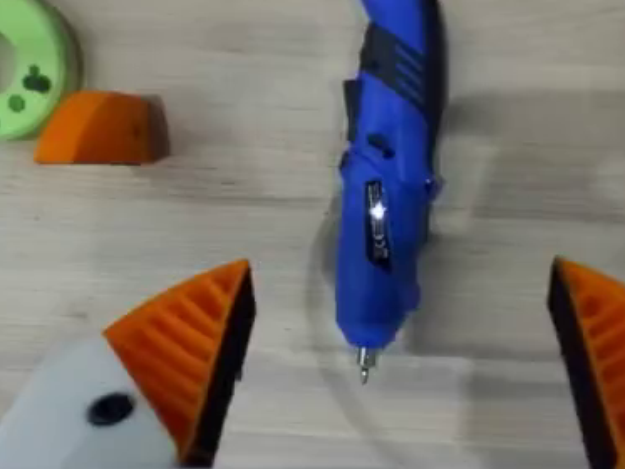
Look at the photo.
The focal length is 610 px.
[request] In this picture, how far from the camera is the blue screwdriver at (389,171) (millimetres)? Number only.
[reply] 326
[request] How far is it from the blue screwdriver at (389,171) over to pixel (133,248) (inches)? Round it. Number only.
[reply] 7
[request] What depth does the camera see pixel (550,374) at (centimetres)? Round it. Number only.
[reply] 36
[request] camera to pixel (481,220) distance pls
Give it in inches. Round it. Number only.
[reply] 14
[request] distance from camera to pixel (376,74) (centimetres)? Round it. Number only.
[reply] 33
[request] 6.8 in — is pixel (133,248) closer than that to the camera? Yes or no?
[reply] No
